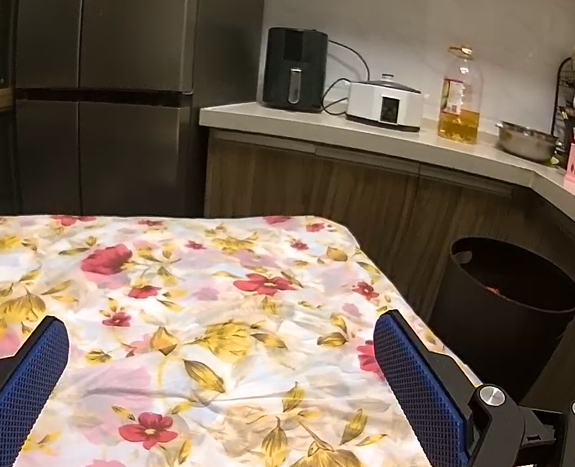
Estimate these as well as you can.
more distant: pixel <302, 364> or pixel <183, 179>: Pixel <183, 179>
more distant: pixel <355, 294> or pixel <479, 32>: Pixel <479, 32>
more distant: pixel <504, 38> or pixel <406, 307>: Pixel <504, 38>
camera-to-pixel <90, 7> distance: 84.9 cm
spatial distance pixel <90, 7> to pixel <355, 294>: 104.4 cm
